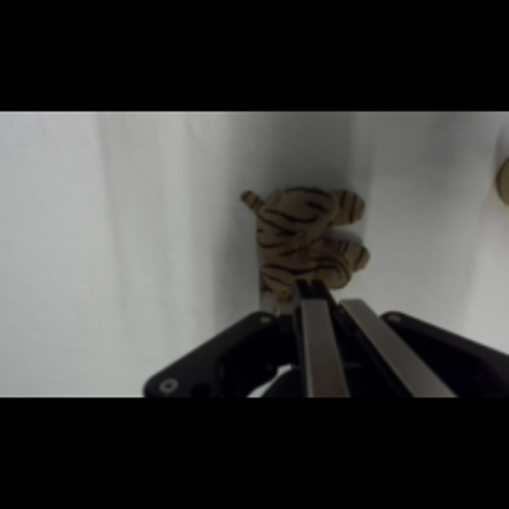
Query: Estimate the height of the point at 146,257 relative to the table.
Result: Around 0.000 metres
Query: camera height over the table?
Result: Around 0.256 metres
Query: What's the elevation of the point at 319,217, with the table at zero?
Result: Around 0.055 metres
